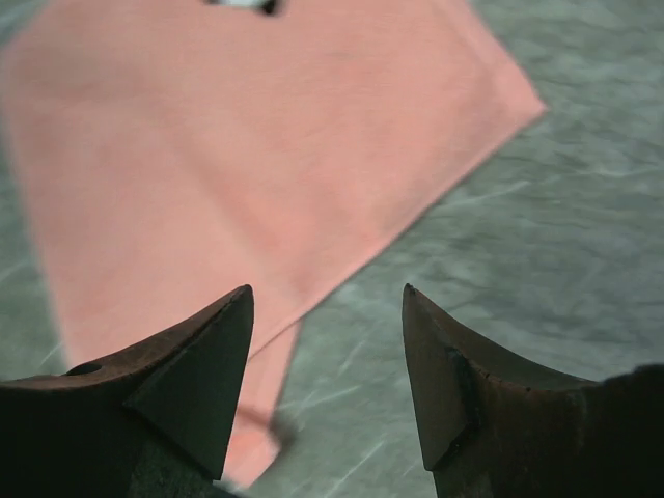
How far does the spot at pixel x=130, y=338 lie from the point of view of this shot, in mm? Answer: 293
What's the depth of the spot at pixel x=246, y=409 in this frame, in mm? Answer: 279
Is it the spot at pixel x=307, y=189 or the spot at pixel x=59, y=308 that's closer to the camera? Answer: spot at pixel x=307, y=189
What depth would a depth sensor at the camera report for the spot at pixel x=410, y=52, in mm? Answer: 216
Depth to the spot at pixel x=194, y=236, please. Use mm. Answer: 264
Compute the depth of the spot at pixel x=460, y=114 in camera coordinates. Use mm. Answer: 216
